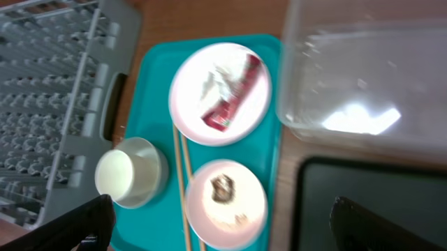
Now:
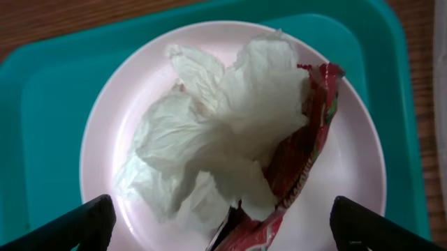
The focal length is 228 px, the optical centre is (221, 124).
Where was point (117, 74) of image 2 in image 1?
[196, 55]
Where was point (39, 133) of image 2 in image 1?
[156, 76]
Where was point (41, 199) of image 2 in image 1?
[150, 102]
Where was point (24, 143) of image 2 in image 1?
[149, 80]
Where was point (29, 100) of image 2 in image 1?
[156, 63]
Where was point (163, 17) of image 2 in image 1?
[217, 39]
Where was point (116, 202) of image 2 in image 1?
[181, 103]
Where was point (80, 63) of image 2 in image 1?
[181, 52]
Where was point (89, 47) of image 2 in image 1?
[187, 46]
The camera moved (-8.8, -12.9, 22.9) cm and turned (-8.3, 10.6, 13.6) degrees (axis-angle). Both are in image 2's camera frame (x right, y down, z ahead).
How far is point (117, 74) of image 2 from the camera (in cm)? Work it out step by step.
Match in image 1: (196, 55)
Lens distortion: small
With the camera's turn undone = (196, 55) rotated by (8.3, -10.6, -13.6) degrees = (128, 27)
Parallax in y = 27 − 74 = -47 px
Pixels from centre = 27 − 124 = -97 px
Depth = (focal length × move down − pixels from centre × move ahead) / parallax = (228 × (-12.9) − (-97) × 22.9) / (-47) = (-2941.2 − (-2221.3)) / (-47) = -719.9 / (-47) = 15.3 cm
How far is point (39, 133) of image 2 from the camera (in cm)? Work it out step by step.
Match in image 1: (156, 76)
Lens distortion: small
With the camera's turn undone = (156, 76) rotated by (8.3, -10.6, -13.6) degrees = (89, 59)
Parallax in y = 59 − 133 = -74 px
Pixels from centre = 59 − 124 = -65 px
Depth = (focal length × move down − pixels from centre × move ahead) / parallax = (228 × (-12.9) − (-65) × 22.9) / (-74) = (-2941.2 − (-1488.5)) / (-74) = -1452.7 / (-74) = 19.6 cm
